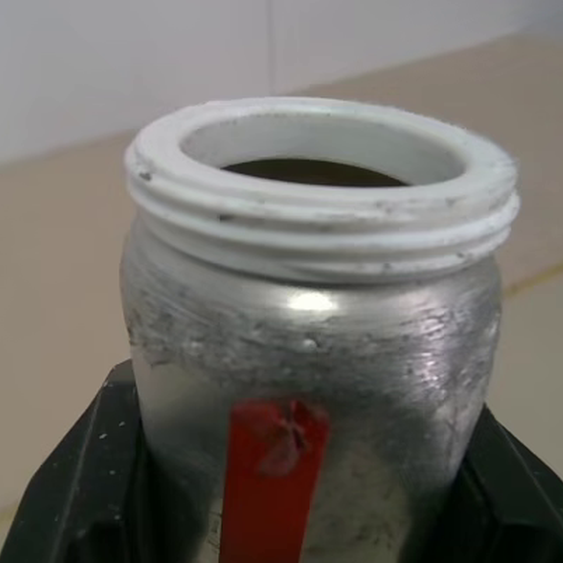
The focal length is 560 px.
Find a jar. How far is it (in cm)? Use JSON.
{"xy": [308, 270], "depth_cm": 5.1}
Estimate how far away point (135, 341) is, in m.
0.062
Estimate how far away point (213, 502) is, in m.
0.062
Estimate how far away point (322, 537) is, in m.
0.061
